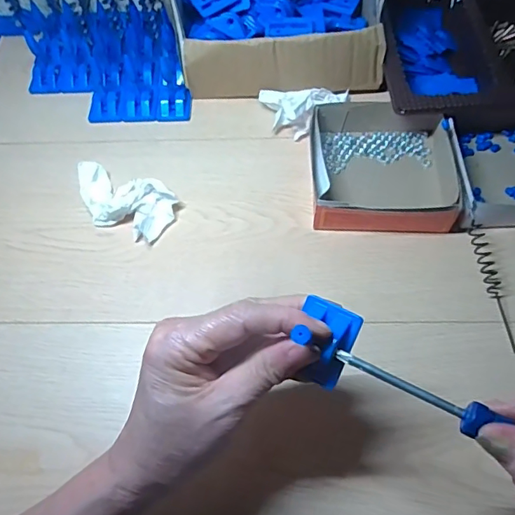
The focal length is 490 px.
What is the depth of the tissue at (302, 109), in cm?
47.8
